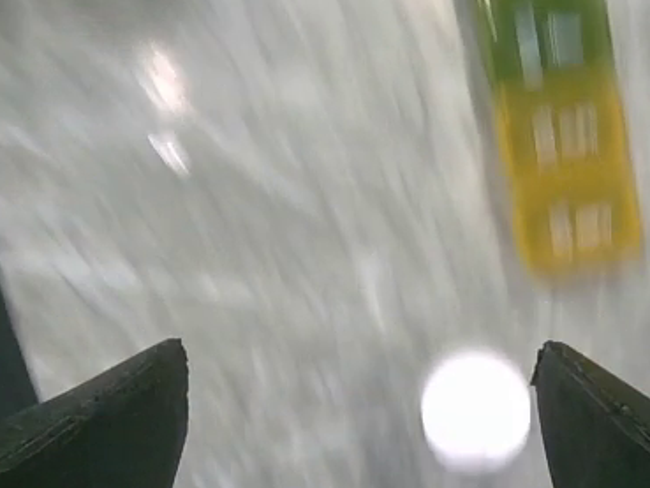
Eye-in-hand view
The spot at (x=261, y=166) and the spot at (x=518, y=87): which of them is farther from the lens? The spot at (x=261, y=166)
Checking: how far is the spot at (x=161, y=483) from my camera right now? 13.3 cm
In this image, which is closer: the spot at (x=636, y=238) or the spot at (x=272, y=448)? The spot at (x=636, y=238)
